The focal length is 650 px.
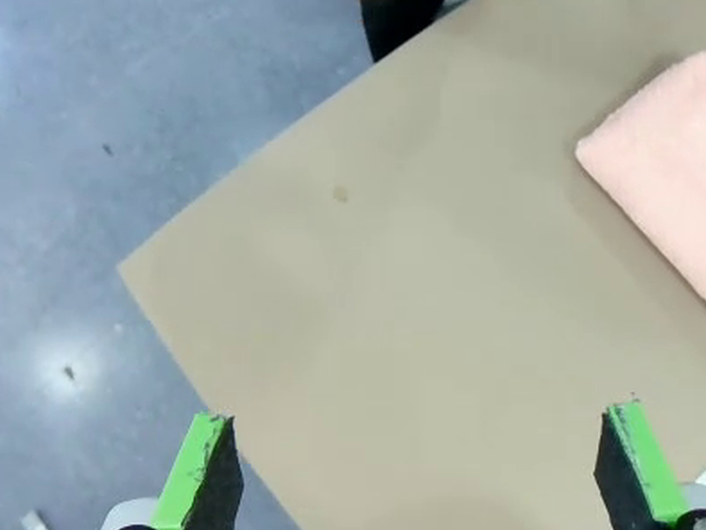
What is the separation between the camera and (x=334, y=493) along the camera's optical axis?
66.2 centimetres

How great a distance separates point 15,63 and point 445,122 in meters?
1.700

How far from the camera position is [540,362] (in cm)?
66.3

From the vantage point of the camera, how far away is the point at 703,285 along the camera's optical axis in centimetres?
61.8

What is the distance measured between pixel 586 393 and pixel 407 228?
26.3 cm

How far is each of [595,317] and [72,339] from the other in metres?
1.425

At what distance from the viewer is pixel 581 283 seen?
67.2cm

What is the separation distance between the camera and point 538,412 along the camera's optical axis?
0.655 m

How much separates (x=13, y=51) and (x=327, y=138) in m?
1.642

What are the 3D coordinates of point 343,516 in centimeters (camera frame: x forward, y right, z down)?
(65.7, -1.4, 26.7)

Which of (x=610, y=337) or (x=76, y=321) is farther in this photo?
(x=76, y=321)

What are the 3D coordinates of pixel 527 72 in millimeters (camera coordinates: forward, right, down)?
(720, 202, -226)

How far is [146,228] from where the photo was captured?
1.676 metres

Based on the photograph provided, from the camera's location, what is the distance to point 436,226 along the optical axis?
0.699m

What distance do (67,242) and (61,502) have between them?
0.710 meters

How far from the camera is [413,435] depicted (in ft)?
2.178

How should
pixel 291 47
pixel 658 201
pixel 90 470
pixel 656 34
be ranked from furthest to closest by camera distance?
1. pixel 291 47
2. pixel 90 470
3. pixel 656 34
4. pixel 658 201

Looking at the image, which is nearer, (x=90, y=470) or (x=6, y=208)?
(x=90, y=470)

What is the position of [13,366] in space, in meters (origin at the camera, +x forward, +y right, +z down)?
(1.655, -0.962, 0.287)

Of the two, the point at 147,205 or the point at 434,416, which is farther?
the point at 147,205

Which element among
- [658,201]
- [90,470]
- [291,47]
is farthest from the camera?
[291,47]

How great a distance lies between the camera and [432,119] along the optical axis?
0.721 m

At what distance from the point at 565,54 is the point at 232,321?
0.495 metres
